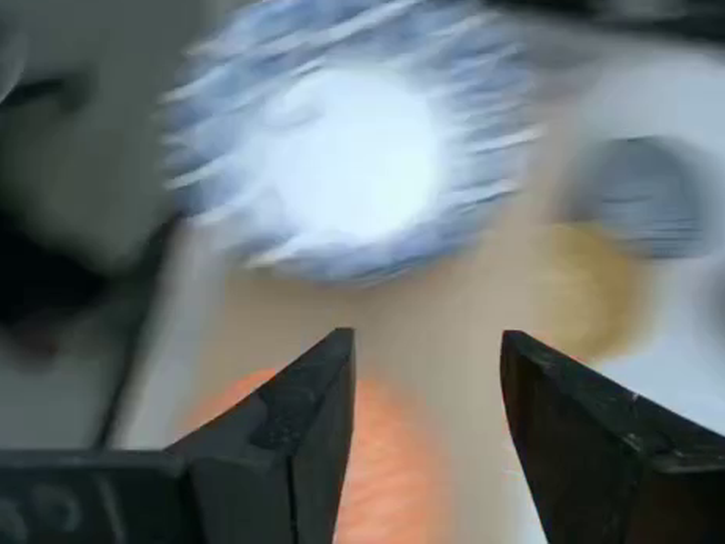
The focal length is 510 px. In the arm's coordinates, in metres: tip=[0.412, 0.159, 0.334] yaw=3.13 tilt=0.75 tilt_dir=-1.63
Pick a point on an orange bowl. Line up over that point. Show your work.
Orange bowl: at (400, 450)
Going straight down, the gripper lands at: (374, 437)
Error right in the picture ~ 0.021 m
Error up in the picture ~ -0.010 m
Picture right, in the arm's axes = (cos(yaw), sin(yaw)) = (cos(3.13), sin(3.13)) = (-1.000, 0.012)
Picture up, in the arm's axes = (-sin(yaw), cos(yaw)) = (-0.012, -1.000)
Move = error right * picture right + error up * picture up = 0.021 * (-1.000, 0.012) + (-0.010) * (-0.012, -1.000) = (-0.021, 0.010) m
Goal = tip + move = (0.412, 0.159) + (-0.021, 0.010) = (0.391, 0.169) m
Distance to move = sqrt((-0.021)**2 + 0.010**2) = 0.023 m
Lined up to begin with (within 0.02 m)? 0.023 >= 0.02, so no
